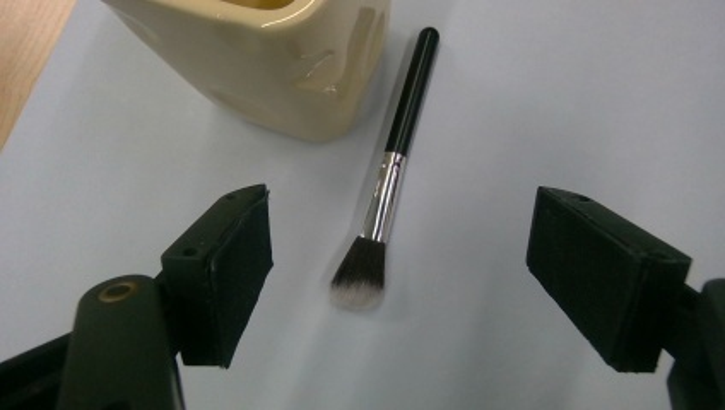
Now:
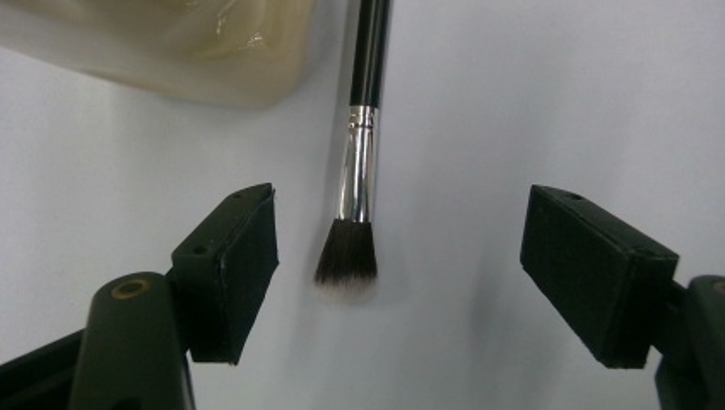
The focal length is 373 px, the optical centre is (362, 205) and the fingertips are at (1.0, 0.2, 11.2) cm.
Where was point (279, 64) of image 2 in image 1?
[341, 111]
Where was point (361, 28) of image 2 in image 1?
[403, 98]
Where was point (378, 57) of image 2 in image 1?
[413, 117]
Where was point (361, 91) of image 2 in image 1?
[395, 142]
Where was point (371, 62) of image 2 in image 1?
[407, 121]
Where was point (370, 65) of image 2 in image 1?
[405, 123]
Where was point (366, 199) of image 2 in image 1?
[385, 222]
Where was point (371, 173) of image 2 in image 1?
[393, 202]
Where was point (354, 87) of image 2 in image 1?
[390, 140]
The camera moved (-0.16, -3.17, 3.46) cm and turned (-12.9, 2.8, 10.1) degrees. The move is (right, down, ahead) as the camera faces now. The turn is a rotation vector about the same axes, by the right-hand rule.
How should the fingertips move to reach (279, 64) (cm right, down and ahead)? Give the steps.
Match in image 1: (341, 111)
Lens distortion: small
Without the rotation = (341, 111) rotated by (12.9, -2.8, -10.1) degrees = (294, 22)
Shift in y = 22 - 64 = -42 px
Pixels from centre = 22 - 205 = -183 px
Depth = (focal length * move down - pixels from centre * move ahead) / shift = (373 * (-3.17) - (-183) * 3.46) / (-42) = (-1182.41 - (-633.18)) / (-42) = -549.23 / (-42) = 13.1 cm
Right of the camera = (x - centre x) * depth / focal length = (279 - 362) * 13.1 / 373 = -2.9 cm
Down from the camera = (y - centre y) * depth / focal length = (64 - 205) * 13.1 / 373 = -5.0 cm
From the fingertips = (right, down, depth) - fingertips = (-2.9, -5.0, 13.1) - (1.0, 0.2, 11.2) = (-3.9, -5.2, 1.9) cm
Between the fingers? no
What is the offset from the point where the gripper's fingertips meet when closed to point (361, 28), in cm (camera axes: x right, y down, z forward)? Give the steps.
Match in image 1: (403, 98)
Lens distortion: small
Without the rotation = (403, 98) rotated by (12.9, -2.8, -10.1) degrees = (359, -5)
Shift in y = -5 - 28 = -33 px
Pixels from centre = -5 - 205 = -210 px
Depth = (focal length * move down - pixels from centre * move ahead) / shift = (373 * (-3.17) - (-210) * 3.46) / (-33) = (-1182.41 - (-726.6)) / (-33) = -455.81 / (-33) = 13.8 cm
Right of the camera = (x - centre x) * depth / focal length = (361 - 362) * 13.8 / 373 = 0.0 cm
Down from the camera = (y - centre y) * depth / focal length = (28 - 205) * 13.8 / 373 = -6.5 cm
From the fingertips = (right, down, depth) - fingertips = (0.0, -6.5, 13.8) - (1.0, 0.2, 11.2) = (-1.0, -6.7, 2.6) cm
Between the fingers? no
